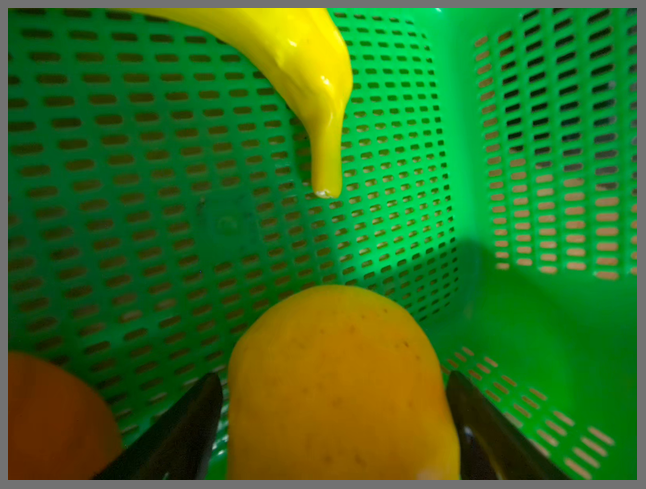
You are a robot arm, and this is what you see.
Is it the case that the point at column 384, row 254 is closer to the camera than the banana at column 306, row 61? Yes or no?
no
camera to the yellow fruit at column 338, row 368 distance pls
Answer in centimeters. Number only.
7.0
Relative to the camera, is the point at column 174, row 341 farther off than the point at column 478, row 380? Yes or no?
no
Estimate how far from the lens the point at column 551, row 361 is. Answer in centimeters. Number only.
14.0
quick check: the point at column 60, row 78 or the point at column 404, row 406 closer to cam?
point at column 404, row 406
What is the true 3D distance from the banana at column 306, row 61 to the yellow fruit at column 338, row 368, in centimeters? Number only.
9.7
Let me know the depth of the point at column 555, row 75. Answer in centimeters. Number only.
12.6
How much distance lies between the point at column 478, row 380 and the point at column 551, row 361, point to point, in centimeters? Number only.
3.9
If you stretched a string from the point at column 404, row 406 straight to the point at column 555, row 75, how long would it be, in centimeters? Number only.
16.2
